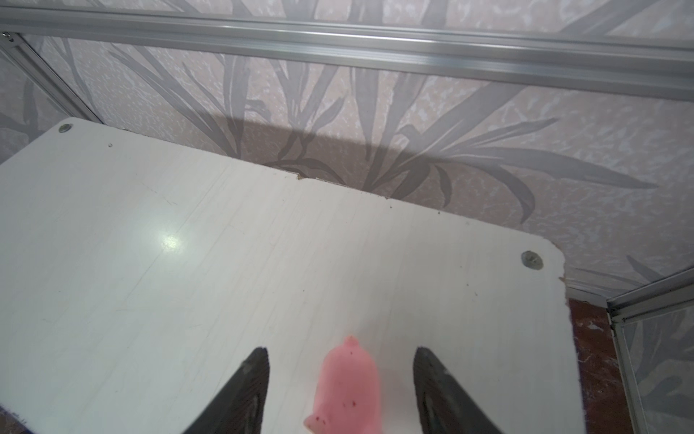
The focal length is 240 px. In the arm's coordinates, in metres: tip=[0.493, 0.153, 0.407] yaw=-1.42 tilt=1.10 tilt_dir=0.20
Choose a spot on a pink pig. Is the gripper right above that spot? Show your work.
Pink pig: pixel (348, 391)
Going straight down, the gripper lands at: (339, 367)
Gap right in the picture: about 0.004 m
Gap up in the picture: about -0.009 m
Picture right, in the arm's axes = (cos(yaw), sin(yaw)) = (cos(-1.42), sin(-1.42)) = (0.150, -0.989)
Picture up, in the arm's axes = (-sin(yaw), cos(yaw)) = (0.989, 0.150)
Move = gap right * picture right + gap up * picture up = 0.004 * (0.150, -0.989) + (-0.009) * (0.989, 0.150) = (-0.008, -0.005) m
New position = tip + move = (0.493, 0.153) + (-0.008, -0.005) = (0.485, 0.148) m
Length of the move = sqrt((-0.008)^2 + (-0.005)^2) = 0.009 m
Lined up (within 0.02 m)? 0.009 < 0.02, so yes
